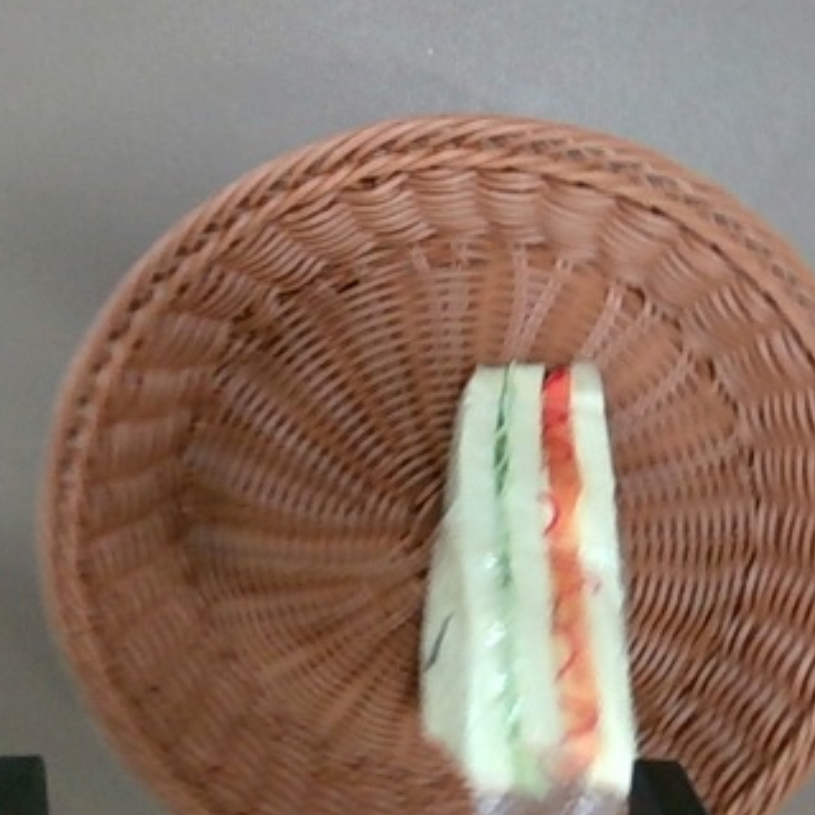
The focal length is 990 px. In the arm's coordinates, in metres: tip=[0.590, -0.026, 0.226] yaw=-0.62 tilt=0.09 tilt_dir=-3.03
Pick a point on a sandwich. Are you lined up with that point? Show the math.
Sandwich: at (533, 587)
Going straight down, the gripper lands at: (423, 468)
Gap right in the picture ~ 0.037 m
Gap up in the picture ~ -0.018 m
Picture right, in the arm's axes = (cos(yaw), sin(yaw)) = (cos(-0.62), sin(-0.62)) = (0.814, -0.581)
Picture up, in the arm's axes = (-sin(yaw), cos(yaw)) = (0.581, 0.814)
Move = gap right * picture right + gap up * picture up = 0.037 * (0.814, -0.581) + (-0.018) * (0.581, 0.814) = (0.020, -0.036) m
New position = tip + move = (0.590, -0.026) + (0.020, -0.036) = (0.610, -0.062) m
Length of the move = sqrt(0.020**2 + (-0.036)**2) = 0.041 m
Lined up (within 0.02 m)? 0.041 >= 0.02, so no
